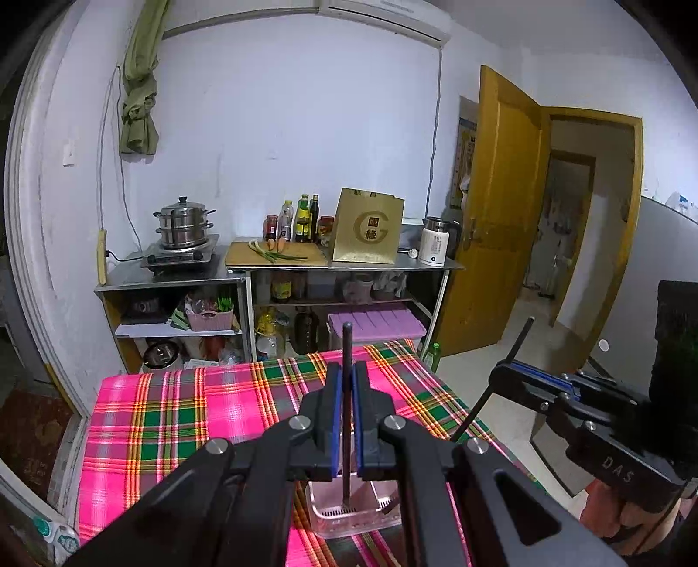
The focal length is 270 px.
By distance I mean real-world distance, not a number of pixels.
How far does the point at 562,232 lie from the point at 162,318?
4691mm

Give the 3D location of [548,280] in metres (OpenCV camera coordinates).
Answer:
(3.087, -0.291, 3.216)

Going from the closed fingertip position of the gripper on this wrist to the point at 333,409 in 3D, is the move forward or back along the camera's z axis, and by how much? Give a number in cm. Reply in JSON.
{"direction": "back", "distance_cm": 4.5}

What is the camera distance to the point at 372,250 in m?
1.189

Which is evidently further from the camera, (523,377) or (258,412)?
(258,412)

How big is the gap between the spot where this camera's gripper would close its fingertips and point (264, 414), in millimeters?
398

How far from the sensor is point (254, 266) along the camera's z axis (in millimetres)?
1027

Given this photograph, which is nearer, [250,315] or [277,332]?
[250,315]

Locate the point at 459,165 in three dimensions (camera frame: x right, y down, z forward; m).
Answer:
(0.774, -0.912, 1.535)

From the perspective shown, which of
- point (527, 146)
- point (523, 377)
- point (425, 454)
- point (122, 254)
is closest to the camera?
point (425, 454)

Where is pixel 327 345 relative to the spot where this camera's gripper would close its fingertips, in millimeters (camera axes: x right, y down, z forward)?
(-108, 250, 1523)

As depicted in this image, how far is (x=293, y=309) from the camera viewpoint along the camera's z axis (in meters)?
1.603

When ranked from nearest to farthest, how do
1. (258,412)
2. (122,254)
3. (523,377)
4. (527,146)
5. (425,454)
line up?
(425,454)
(523,377)
(258,412)
(122,254)
(527,146)

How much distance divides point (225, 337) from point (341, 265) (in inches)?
28.18

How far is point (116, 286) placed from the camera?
82.8 cm

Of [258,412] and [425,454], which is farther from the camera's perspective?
[258,412]

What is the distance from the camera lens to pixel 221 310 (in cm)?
108.5

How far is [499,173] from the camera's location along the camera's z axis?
126.8 cm

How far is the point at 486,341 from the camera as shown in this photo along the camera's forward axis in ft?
6.423

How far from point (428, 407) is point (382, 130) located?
1.480 meters

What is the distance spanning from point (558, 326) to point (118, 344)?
3.925 metres

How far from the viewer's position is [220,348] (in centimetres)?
134.2

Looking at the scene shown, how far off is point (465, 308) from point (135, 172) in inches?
85.32

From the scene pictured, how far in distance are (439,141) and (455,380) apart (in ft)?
5.134

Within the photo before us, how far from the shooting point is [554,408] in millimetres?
96

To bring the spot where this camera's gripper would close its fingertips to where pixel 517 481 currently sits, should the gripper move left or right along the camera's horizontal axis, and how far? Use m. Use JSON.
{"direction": "right", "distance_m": 0.044}

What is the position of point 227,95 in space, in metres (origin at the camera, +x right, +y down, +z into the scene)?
(-0.624, -1.078, 1.008)
